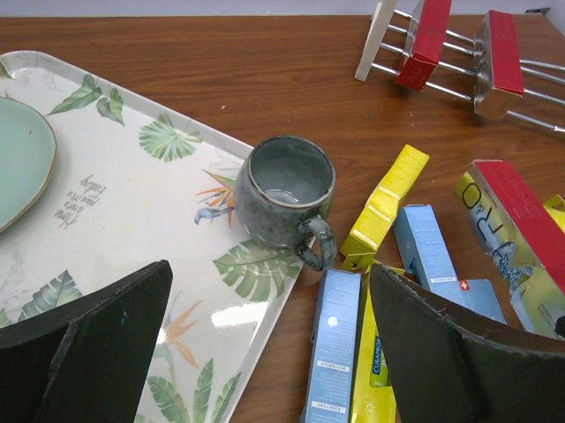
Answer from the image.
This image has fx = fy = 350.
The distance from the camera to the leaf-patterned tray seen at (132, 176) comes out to 37.5 cm.
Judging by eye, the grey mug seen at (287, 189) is 37.8 cm from the camera.
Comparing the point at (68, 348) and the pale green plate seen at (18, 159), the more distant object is the pale green plate seen at (18, 159).
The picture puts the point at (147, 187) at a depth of 37.1 cm.
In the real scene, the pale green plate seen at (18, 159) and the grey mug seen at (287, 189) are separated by 28.2 cm, point to point.
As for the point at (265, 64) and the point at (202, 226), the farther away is the point at (265, 64).
